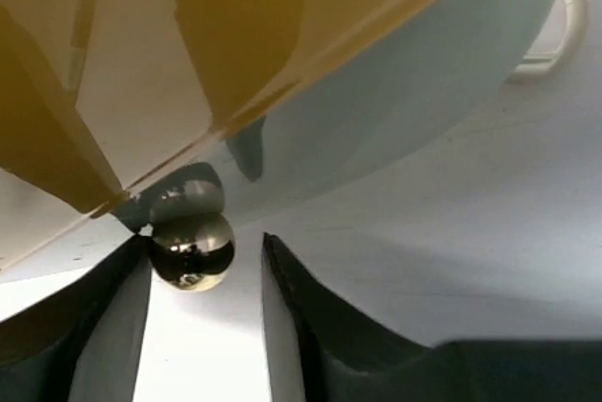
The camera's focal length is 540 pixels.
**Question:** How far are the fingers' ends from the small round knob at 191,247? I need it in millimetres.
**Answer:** 18

